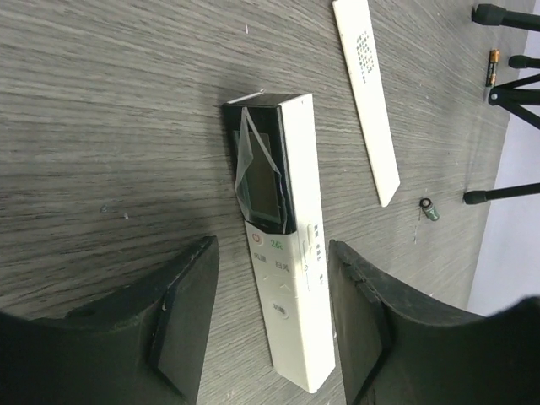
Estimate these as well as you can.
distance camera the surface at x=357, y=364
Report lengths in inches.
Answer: 3.5
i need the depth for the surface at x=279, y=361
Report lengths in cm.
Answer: 19.7
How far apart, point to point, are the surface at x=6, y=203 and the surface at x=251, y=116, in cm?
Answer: 7.9
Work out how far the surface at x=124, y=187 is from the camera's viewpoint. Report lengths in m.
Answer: 0.119
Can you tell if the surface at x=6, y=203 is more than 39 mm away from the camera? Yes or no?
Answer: Yes.
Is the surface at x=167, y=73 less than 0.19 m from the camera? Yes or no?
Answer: Yes.
